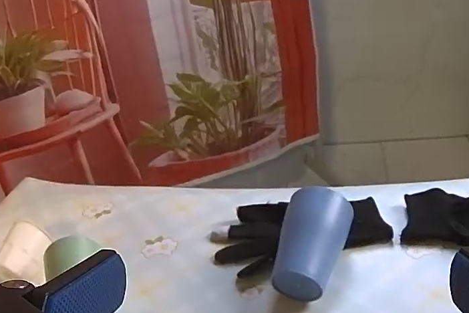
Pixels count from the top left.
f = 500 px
is a 0.05 metres opening between the fingers wide enough for the blue cup?
=> No.
in this photo, which way does the blue cup have to slide to end up at the black glove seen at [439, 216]: right or left?
=> Right.
